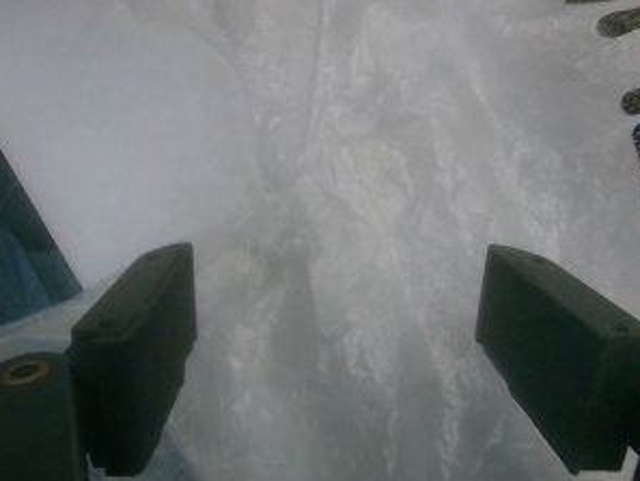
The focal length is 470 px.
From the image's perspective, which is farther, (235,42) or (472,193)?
(235,42)

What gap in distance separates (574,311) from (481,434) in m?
0.053

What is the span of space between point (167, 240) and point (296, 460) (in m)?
0.069

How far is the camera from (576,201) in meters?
0.127

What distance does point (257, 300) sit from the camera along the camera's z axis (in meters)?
0.127

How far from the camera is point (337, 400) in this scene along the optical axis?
0.118 meters

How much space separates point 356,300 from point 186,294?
0.051 metres

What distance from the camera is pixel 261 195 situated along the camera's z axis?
13.6 cm

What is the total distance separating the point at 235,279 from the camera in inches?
5.07

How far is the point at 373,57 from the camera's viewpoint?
5.75 inches

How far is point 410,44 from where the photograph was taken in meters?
0.146

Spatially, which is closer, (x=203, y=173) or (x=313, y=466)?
(x=313, y=466)

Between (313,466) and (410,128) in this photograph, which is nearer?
(313,466)

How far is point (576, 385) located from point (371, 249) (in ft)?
0.214

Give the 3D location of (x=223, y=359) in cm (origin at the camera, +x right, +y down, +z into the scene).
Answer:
(-2.6, 3.1, 12.2)

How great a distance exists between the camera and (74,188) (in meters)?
0.141

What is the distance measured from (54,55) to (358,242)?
12.5cm

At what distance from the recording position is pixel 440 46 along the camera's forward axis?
5.71 inches

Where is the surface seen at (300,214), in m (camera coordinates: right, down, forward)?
(-0.006, -0.007, 0.133)

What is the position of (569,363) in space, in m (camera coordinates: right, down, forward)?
(0.037, 0.018, 0.072)

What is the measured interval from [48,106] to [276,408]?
12.2cm
